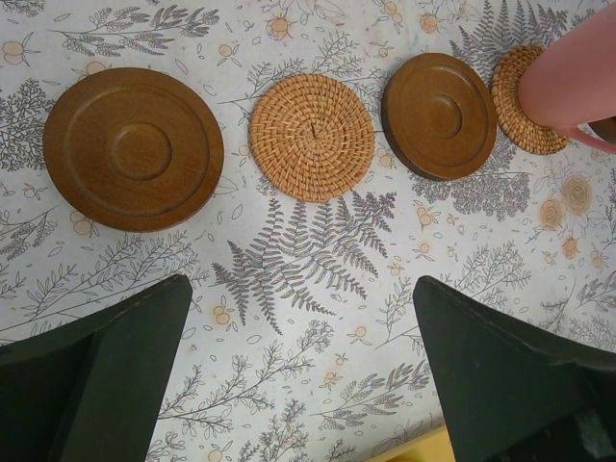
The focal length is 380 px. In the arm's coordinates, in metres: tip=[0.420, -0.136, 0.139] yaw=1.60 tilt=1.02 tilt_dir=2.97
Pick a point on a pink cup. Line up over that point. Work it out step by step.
Pink cup: pixel (568, 89)
Going straight down, the gripper lands at: (249, 280)
Offset right in the picture ≈ 0.240 m
Offset up in the picture ≈ 0.152 m
Picture right, in the arm's axes = (cos(yaw), sin(yaw)) = (cos(1.60), sin(1.60)) = (-0.029, 1.000)
Picture up, in the arm's axes = (-sin(yaw), cos(yaw)) = (-1.000, -0.029)
Move = offset right × picture right + offset up × picture up = 0.240 × (-0.029, 1.000) + 0.152 × (-1.000, -0.029) = (-0.159, 0.236) m
Target = tip + move = (0.420, -0.136) + (-0.159, 0.236) = (0.261, 0.100) m
Distance to move = √((-0.159)² + 0.236²) = 0.285 m
Already lined up (within 0.02 m)? 0.285 ≥ 0.02, so no
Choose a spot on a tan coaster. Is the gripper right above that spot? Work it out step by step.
Tan coaster: pixel (311, 125)
Going straight down, the gripper lands at: (249, 280)
Offset right in the picture ≈ 0.042 m
Offset up in the picture ≈ 0.117 m
Picture right, in the arm's axes = (cos(yaw), sin(yaw)) = (cos(1.60), sin(1.60)) = (-0.029, 1.000)
Picture up, in the arm's axes = (-sin(yaw), cos(yaw)) = (-1.000, -0.029)
Move = offset right × picture right + offset up × picture up = 0.042 × (-0.029, 1.000) + 0.117 × (-1.000, -0.029) = (-0.118, 0.039) m
Target = tip + move = (0.420, -0.136) + (-0.118, 0.039) = (0.302, -0.097) m
Distance to move = √((-0.118)² + 0.039²) = 0.124 m
Lined up (within 0.02 m)? 0.124 ≥ 0.02, so no
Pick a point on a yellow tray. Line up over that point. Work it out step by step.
Yellow tray: pixel (433, 447)
Going straight down, the gripper lands at: (249, 280)
Offset right in the picture ≈ 0.150 m
Offset up in the picture ≈ -0.134 m
Picture right, in the arm's axes = (cos(yaw), sin(yaw)) = (cos(1.60), sin(1.60)) = (-0.029, 1.000)
Picture up, in the arm's axes = (-sin(yaw), cos(yaw)) = (-1.000, -0.029)
Move = offset right × picture right + offset up × picture up = 0.150 × (-0.029, 1.000) + (-0.134) × (-1.000, -0.029) = (0.130, 0.154) m
Target = tip + move = (0.420, -0.136) + (0.130, 0.154) = (0.550, 0.018) m
Distance to move = √(0.130² + 0.154²) = 0.202 m
Already lined up (within 0.02 m)? 0.202 ≥ 0.02, so no
